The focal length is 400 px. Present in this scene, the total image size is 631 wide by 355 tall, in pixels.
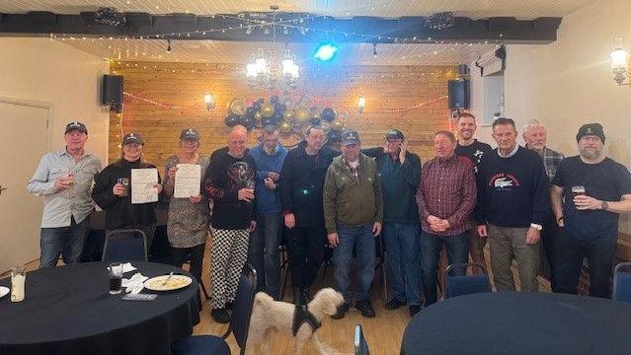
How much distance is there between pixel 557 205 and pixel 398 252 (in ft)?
4.40

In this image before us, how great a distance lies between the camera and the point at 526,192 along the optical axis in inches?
118

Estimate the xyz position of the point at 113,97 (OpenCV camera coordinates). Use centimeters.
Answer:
(-341, -135, 669)

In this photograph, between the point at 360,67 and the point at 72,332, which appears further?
the point at 360,67

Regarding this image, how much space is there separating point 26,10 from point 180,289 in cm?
402

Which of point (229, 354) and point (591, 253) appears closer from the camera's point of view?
point (229, 354)

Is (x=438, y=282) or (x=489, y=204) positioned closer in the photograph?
(x=489, y=204)

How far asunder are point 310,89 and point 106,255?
16.3ft

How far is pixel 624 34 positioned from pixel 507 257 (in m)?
2.33

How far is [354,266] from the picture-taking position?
15.7 feet

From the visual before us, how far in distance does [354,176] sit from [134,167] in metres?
1.82

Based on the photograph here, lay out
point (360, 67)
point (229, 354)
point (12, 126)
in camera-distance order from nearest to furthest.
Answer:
point (229, 354) → point (12, 126) → point (360, 67)

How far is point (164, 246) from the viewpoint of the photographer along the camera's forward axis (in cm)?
380

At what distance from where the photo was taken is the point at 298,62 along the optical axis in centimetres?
689

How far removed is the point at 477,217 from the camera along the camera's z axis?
3.24 meters

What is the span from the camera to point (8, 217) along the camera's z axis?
4820mm

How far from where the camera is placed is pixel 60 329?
1.61 meters

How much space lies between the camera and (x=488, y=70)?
6250 mm

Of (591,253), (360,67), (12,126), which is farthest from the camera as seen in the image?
(360,67)

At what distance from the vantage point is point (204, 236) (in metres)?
3.40

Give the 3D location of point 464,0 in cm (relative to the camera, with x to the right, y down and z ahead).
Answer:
(149, -177, 396)

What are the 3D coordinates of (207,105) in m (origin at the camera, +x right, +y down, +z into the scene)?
(-1.87, -1.26, 6.91)

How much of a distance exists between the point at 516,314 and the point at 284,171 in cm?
217
